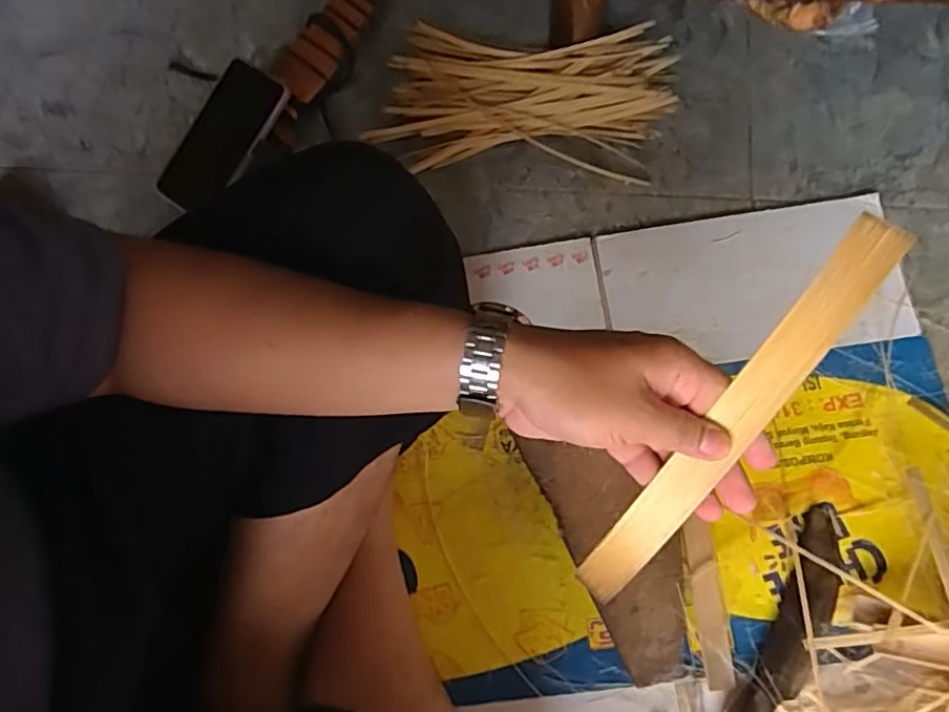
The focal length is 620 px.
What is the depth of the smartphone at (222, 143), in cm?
67.0
